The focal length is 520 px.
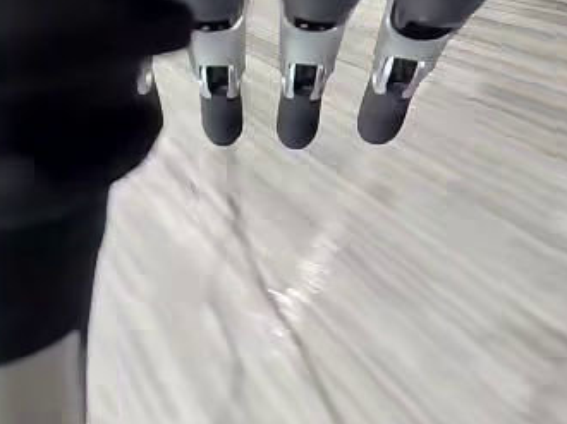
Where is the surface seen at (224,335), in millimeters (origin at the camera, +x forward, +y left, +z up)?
(970, 113, -234)

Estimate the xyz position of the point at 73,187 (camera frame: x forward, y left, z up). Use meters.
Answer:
(0.057, 0.024, 0.003)

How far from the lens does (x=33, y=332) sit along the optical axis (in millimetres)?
63

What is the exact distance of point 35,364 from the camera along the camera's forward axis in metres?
0.065

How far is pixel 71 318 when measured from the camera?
0.221 feet

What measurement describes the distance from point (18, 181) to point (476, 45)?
79.7cm

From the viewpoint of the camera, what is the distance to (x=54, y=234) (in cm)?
5.8

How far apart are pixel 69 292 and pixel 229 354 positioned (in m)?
0.923

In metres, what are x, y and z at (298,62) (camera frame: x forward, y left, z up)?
(0.163, -0.004, 0.045)

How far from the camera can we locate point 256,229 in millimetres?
977

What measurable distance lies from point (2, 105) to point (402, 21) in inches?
4.01

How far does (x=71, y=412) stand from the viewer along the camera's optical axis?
75 millimetres

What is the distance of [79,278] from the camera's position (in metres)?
0.066

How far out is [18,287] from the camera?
2.33 inches

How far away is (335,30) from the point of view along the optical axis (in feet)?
0.500
